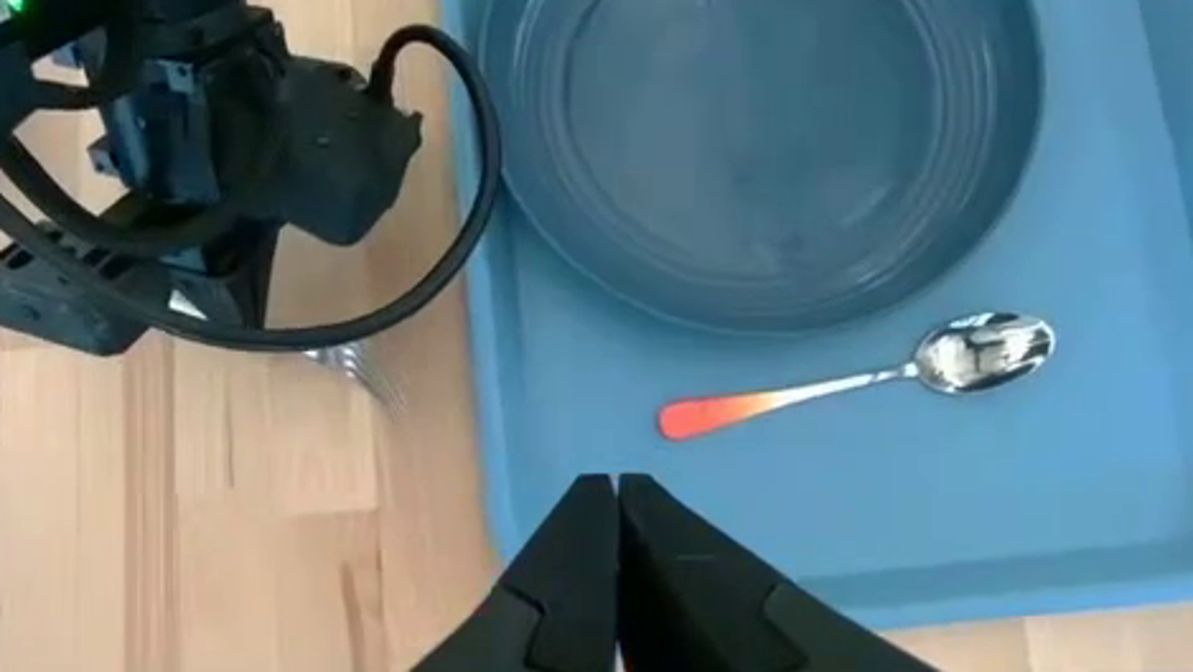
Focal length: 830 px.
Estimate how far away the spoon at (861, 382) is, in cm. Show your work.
Actual span ≈ 17.6 cm
Edges: (663, 432), (1053, 334)
Span in pixels = √((1053 - 663)² + (432 - 334)²) = 402 px
Distance = focal length · actual span / span in pixels = 830 · 17.6 / 402 = 36.3 cm
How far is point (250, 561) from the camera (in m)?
0.373
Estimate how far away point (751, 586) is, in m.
0.076
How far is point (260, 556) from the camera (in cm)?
37.3
